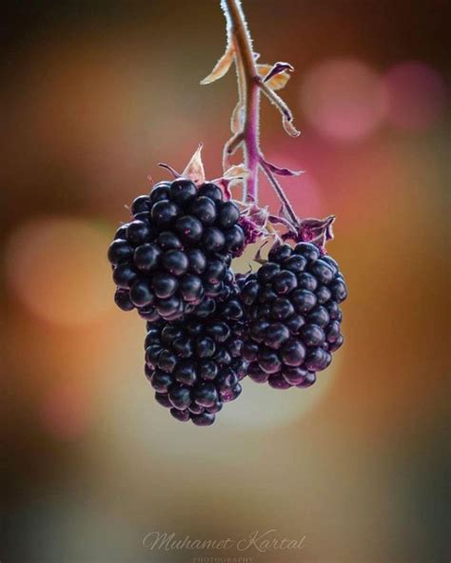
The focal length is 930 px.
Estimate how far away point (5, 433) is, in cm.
21.1
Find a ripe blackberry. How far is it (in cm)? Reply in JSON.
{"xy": [291, 315], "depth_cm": 13.6}
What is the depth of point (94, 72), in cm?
21.4
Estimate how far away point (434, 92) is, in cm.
21.5
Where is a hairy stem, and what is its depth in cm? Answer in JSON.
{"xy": [279, 192], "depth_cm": 14.5}
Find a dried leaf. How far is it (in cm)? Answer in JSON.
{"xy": [195, 168], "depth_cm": 14.0}
